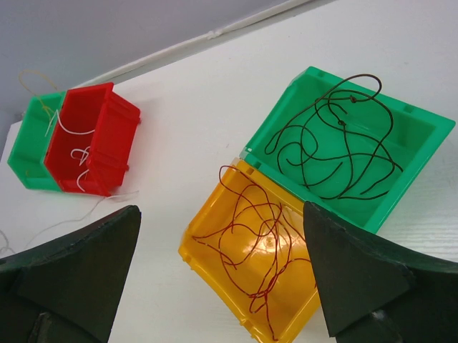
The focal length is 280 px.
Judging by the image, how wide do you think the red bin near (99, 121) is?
It's about 133 millimetres across.
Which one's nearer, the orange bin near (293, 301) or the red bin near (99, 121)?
It's the orange bin.
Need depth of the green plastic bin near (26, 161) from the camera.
About 548 millimetres from the camera.
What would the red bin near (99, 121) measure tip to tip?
191 millimetres.
